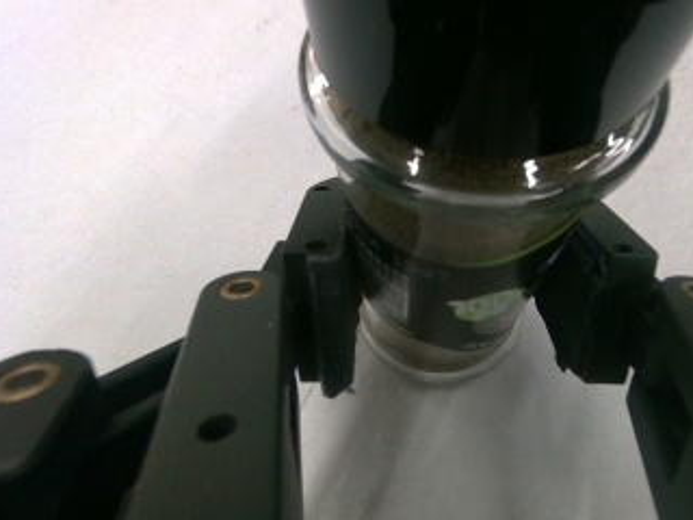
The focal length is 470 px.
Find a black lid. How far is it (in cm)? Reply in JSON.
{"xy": [505, 79], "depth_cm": 3.7}
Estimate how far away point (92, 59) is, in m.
0.165
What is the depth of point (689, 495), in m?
0.050
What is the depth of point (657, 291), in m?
0.065
